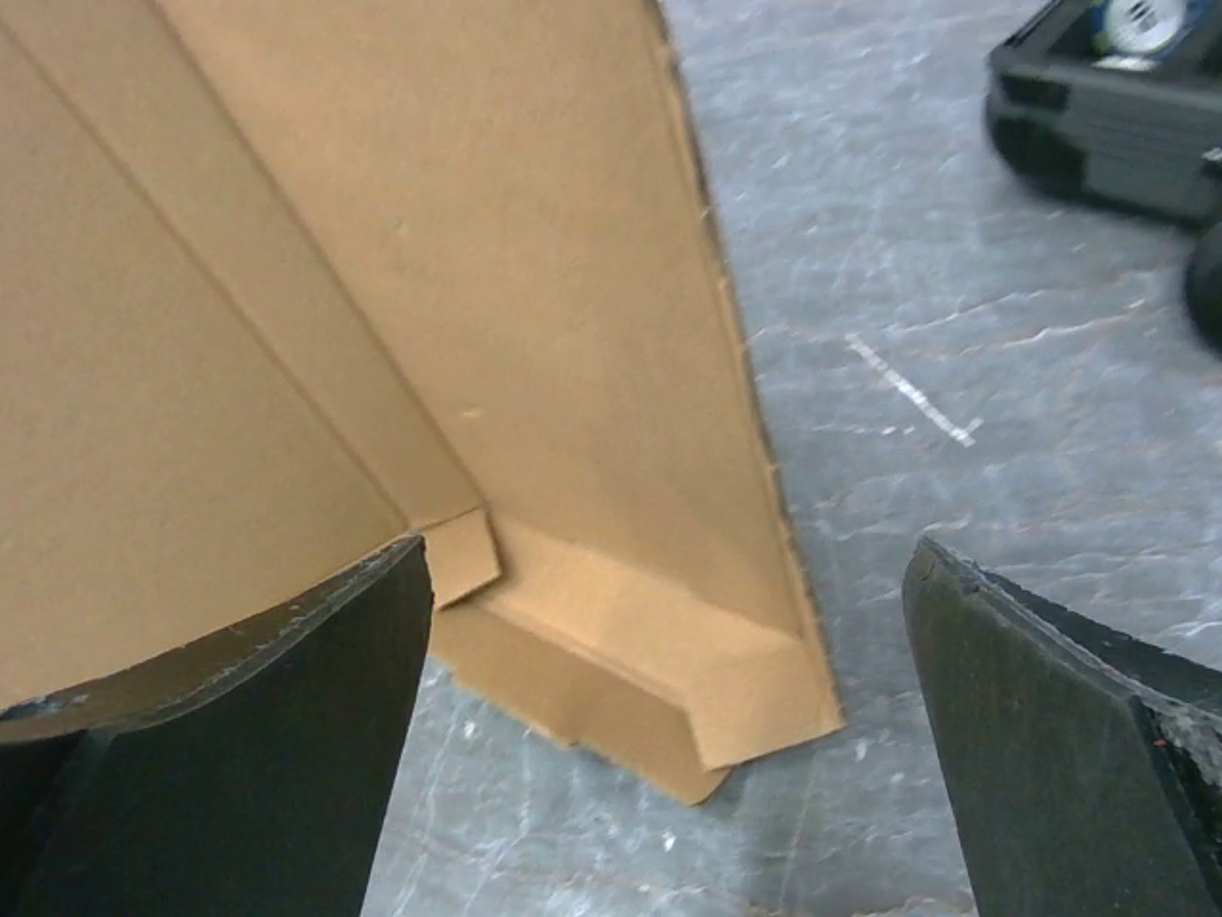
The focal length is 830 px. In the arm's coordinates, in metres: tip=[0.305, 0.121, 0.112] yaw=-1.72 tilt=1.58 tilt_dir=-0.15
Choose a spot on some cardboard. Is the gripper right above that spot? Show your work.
Cardboard: at (304, 300)
Spot straight below the gripper: (746, 746)
Gap right in the picture ≈ -0.100 m
Gap up in the picture ≈ 0.094 m
Picture right, in the arm's axes = (cos(yaw), sin(yaw)) = (cos(-1.72), sin(-1.72)) = (-0.149, -0.989)
Picture up, in the arm's axes = (-sin(yaw), cos(yaw)) = (0.989, -0.149)
Move = gap right × picture right + gap up × picture up = -0.100 × (-0.149, -0.989) + 0.094 × (0.989, -0.149) = (0.108, 0.085) m
Target = tip + move = (0.305, 0.121) + (0.108, 0.085) = (0.413, 0.206) m
Distance to move = √(0.108² + 0.085²) = 0.137 m
Lined up (within 0.02 m)? 0.137 ≥ 0.02, so no
